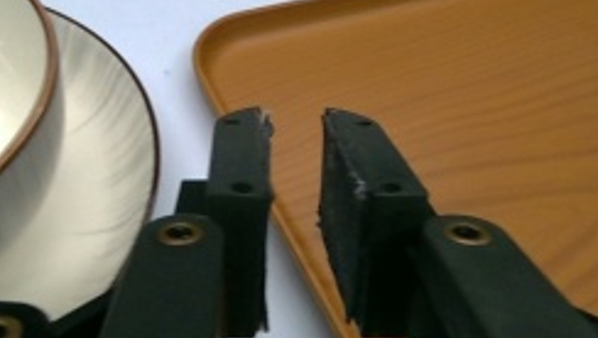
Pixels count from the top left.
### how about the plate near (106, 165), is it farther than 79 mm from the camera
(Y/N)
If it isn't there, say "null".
Y

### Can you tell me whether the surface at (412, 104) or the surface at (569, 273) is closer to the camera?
The surface at (569, 273)

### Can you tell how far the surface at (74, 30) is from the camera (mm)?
195 mm

